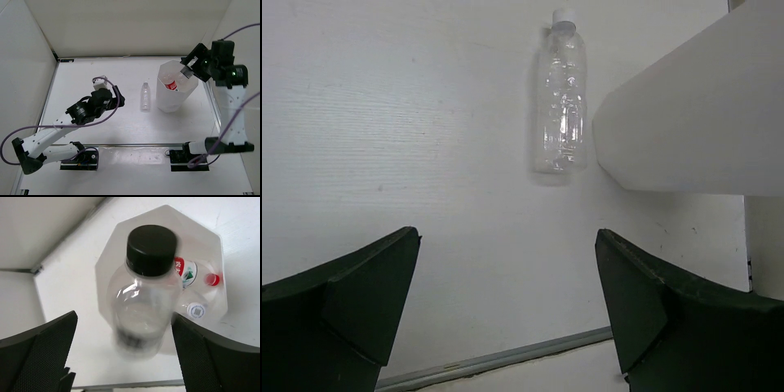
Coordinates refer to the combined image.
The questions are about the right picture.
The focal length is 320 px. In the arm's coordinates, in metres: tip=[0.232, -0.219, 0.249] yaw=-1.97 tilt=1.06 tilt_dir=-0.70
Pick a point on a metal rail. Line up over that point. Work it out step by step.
Metal rail: pixel (498, 358)
Where the gripper would land: (414, 233)
Offset right in the picture ≈ 0.104 m
Offset up in the picture ≈ -0.152 m
Picture right, in the arm's axes = (cos(yaw), sin(yaw)) = (cos(-1.97), sin(-1.97)) = (-0.389, -0.921)
Picture up, in the arm's axes = (-sin(yaw), cos(yaw)) = (0.921, -0.389)
Move = offset right × picture right + offset up × picture up = 0.104 × (-0.389, -0.921) + (-0.152) × (0.921, -0.389) = (-0.180, -0.037) m
Target = tip + move = (0.232, -0.219) + (-0.180, -0.037) = (0.052, -0.256) m
Length of the move = √((-0.180)² + (-0.037)²) = 0.184 m
Already lined up (within 0.02 m)? 0.184 ≥ 0.02, so no
